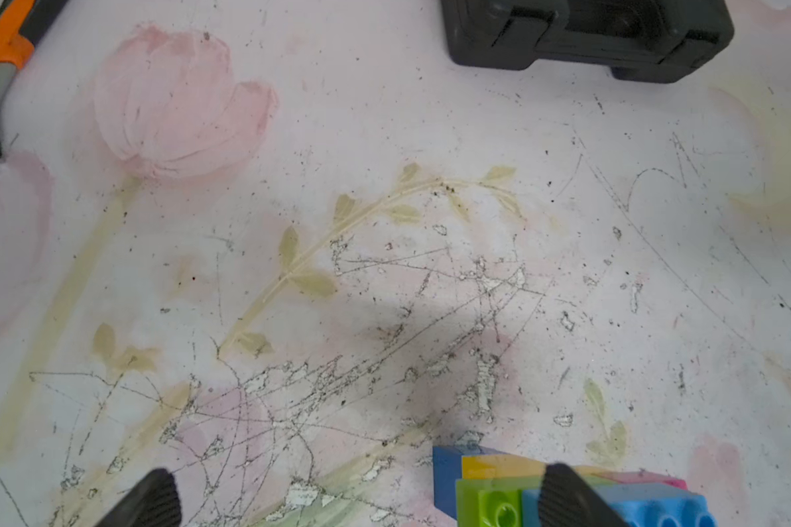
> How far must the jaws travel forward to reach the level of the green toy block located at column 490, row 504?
The green toy block located at column 490, row 504: 0.041 meters.
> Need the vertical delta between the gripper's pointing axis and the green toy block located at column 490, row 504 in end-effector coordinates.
Nudge it 0.064 meters down.
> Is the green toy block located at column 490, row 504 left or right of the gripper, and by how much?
0.047 meters right, approximately.
